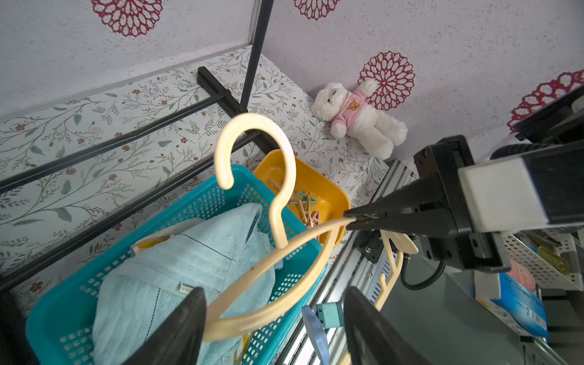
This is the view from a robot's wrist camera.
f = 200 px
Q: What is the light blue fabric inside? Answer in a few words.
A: a teal plastic basket
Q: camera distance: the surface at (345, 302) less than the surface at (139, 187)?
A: yes
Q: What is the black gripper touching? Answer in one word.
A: Hanger
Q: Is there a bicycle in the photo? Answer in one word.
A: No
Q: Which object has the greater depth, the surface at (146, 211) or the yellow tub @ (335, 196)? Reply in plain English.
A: Of the surface at (146, 211) and the yellow tub @ (335, 196), the one sitting further away is the yellow tub @ (335, 196).
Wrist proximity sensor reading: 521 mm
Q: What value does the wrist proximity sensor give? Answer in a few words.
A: 521 mm
